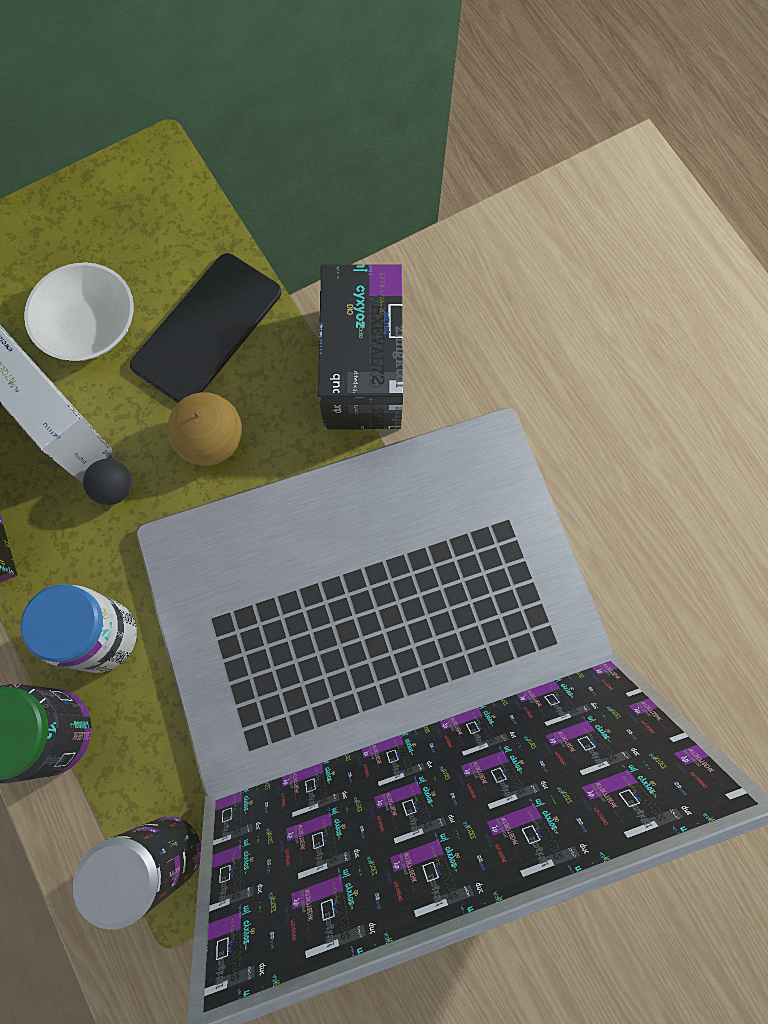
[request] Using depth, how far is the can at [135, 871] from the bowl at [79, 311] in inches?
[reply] 19 inches
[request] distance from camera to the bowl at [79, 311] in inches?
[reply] 29 inches
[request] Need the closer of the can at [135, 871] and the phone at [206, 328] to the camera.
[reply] the can
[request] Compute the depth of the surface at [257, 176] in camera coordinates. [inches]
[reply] 45 inches
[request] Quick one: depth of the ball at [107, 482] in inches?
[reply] 26 inches
